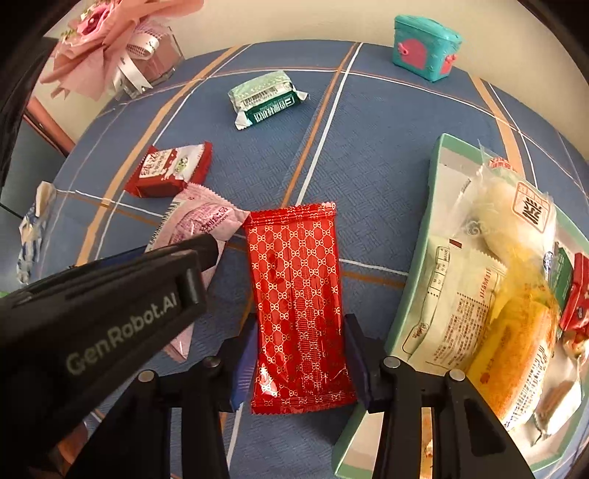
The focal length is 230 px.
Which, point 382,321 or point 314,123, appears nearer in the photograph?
point 382,321

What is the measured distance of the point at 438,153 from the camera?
4.63 inches

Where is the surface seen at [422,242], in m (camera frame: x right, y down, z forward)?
(0.069, -0.010, 0.113)

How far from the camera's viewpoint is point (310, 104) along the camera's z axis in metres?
0.182

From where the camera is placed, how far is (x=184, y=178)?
14.9 cm

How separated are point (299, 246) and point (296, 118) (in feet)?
0.439

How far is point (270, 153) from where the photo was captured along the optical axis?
0.170 meters

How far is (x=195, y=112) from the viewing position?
20.7 cm

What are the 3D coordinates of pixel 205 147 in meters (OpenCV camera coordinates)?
(-0.077, -0.094, 0.162)

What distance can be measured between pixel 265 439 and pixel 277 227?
133 millimetres

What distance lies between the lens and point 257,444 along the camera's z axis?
10.8 cm

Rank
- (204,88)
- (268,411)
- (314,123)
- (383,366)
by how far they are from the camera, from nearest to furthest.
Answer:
(383,366) → (268,411) → (314,123) → (204,88)

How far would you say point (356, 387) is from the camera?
0.259ft

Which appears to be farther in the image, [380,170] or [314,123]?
[314,123]

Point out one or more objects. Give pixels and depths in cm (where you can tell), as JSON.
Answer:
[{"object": "crumpled wrapper", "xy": [33, 228]}, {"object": "green tray", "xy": [433, 184], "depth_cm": 11.9}, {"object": "red gold-patterned packet", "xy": [295, 265], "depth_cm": 11.9}, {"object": "glass vase", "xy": [161, 60]}]

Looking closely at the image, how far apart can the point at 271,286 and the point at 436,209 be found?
0.403 ft

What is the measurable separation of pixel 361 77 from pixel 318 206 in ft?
0.642

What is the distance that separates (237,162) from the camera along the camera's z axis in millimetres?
172
